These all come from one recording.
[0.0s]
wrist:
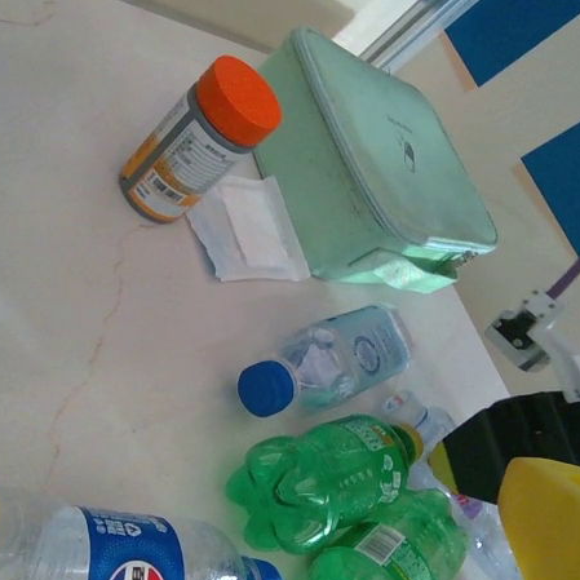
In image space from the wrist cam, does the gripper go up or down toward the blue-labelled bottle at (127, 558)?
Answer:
down
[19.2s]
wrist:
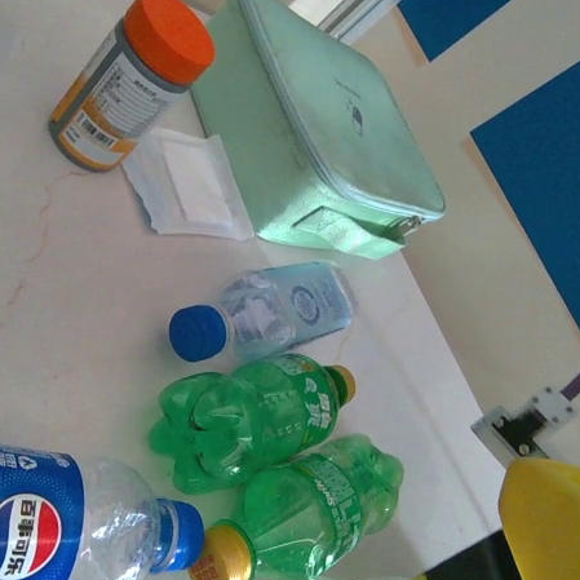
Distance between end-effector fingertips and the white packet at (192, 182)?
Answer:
about 13.2 inches
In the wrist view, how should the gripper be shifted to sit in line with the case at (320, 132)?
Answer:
2.5 inches to the right, then 0.6 inches up
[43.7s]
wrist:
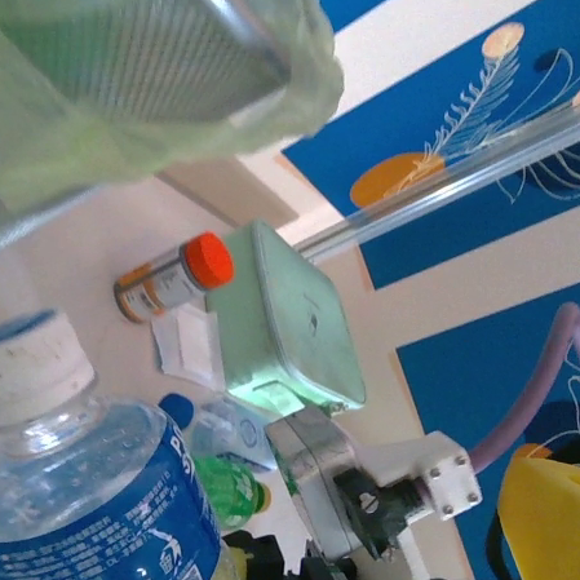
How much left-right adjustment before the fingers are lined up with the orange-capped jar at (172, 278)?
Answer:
2.5 inches to the left
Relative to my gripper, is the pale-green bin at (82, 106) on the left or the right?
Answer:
left
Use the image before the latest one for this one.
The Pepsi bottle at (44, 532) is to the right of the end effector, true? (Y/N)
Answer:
N
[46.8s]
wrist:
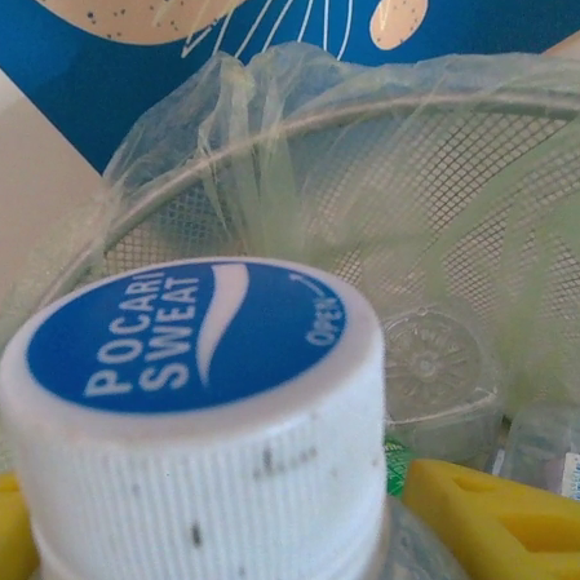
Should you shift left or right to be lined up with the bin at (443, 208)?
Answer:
right
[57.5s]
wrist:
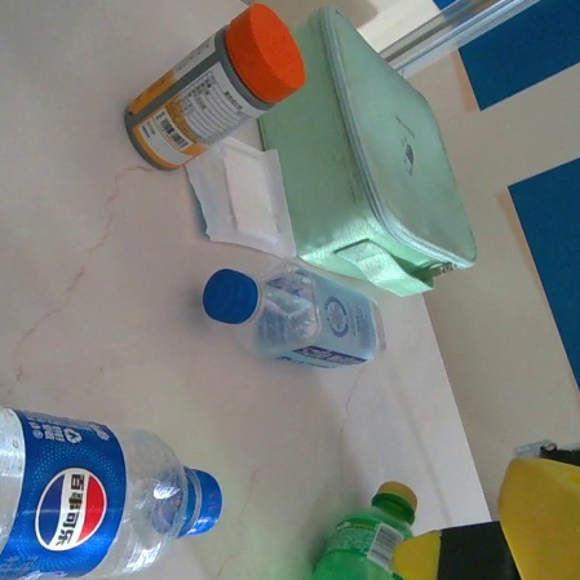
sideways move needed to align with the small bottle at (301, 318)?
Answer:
1.5 inches to the right
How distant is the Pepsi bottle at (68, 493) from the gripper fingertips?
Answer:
about 3.9 inches
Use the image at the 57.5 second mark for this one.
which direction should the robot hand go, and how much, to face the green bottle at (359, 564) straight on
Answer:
2.9 inches to the right, then 8.4 inches down
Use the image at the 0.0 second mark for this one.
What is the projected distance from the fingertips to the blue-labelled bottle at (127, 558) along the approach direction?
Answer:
about 2.2 inches
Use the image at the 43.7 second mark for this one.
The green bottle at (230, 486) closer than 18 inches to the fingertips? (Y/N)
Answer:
Y
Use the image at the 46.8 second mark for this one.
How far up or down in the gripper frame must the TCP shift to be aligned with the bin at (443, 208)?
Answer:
0.8 inches up
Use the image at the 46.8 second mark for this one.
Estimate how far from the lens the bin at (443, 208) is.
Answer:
about 7.3 inches
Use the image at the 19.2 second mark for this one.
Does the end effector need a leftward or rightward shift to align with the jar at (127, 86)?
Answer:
left
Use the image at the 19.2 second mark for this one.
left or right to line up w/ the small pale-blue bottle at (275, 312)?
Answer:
right
